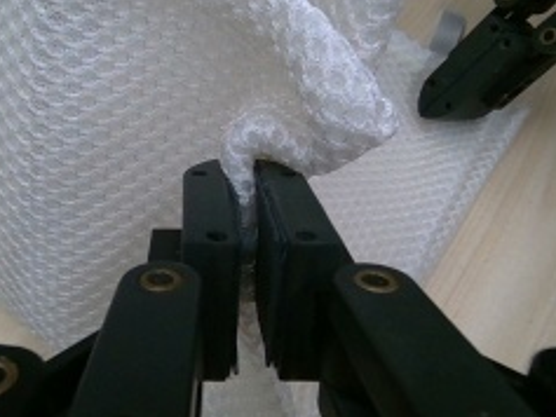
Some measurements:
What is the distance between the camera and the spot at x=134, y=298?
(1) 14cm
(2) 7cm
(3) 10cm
(2) 7cm
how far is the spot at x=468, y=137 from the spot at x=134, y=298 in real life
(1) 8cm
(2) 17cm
(2) 17cm
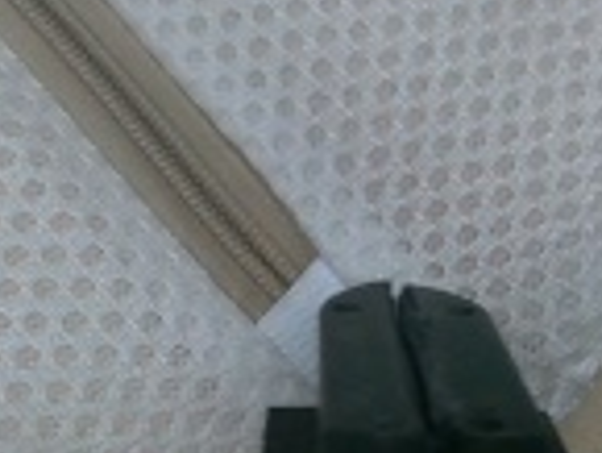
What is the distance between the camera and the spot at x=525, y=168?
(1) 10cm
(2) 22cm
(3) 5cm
(1) 10cm
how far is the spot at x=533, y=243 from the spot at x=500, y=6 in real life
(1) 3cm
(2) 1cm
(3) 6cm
(1) 3cm
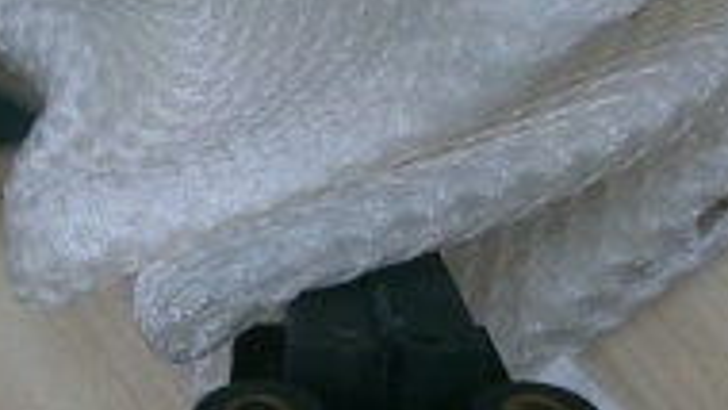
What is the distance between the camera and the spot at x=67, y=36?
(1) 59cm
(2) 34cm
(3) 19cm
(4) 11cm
(4) 11cm
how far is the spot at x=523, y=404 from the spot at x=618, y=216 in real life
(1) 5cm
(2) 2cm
(1) 5cm
